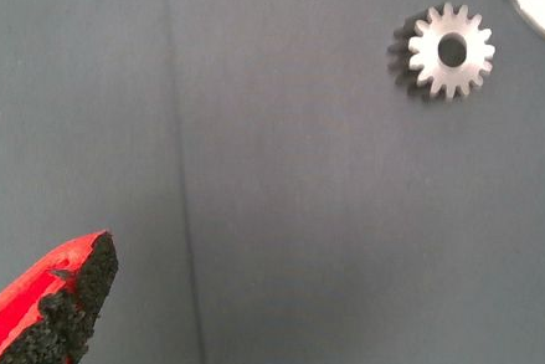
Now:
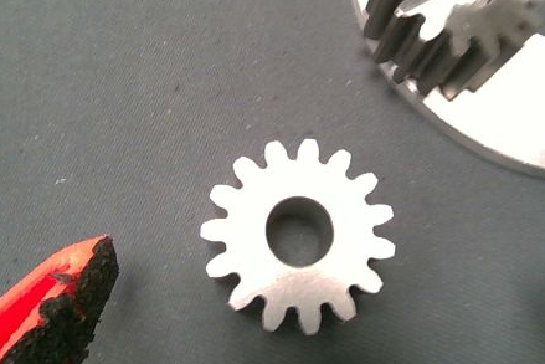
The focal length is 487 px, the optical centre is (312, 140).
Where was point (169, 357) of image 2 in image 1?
[361, 101]
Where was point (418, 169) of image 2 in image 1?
[498, 30]
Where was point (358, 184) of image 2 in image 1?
[482, 33]
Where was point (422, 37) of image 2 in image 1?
out of view
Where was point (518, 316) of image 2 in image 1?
[527, 116]
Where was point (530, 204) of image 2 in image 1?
out of view
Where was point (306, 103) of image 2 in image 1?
out of view
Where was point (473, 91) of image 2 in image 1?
out of view
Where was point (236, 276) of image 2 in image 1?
[398, 68]
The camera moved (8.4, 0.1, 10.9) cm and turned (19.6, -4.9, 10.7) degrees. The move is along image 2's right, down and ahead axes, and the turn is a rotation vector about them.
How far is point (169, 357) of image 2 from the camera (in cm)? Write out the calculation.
Same point in image 1: (361, 101)
Lens distortion: small
Corrected for the turn = (361, 101) rotated by (-19.6, 4.9, -10.7) degrees = (413, 257)
Shift in x = 413 - 169 = 244 px
Pixels from centre = 413 - 312 = 101 px
Depth = (focal length * move right - pixels from centre * move ahead) / shift = (487 * 8.4 - 101 * 10.9) / 244 = (4090.8 - 1100.9) / 244 = 2989.9 / 244 = 12.3 cm
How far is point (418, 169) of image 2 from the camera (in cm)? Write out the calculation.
Same point in image 1: (498, 30)
Lens distortion: small
Corrected for the turn = (498, 30) rotated by (-19.6, 4.9, -10.7) degrees = (533, 160)
Shift in x = 533 - 418 = 115 px
Pixels from centre = 533 - 312 = 221 px
Depth = (focal length * move right - pixels from centre * move ahead) / shift = (487 * 8.4 - 221 * 10.9) / 115 = (4090.8 - 2408.9) / 115 = 1681.9 / 115 = 14.6 cm
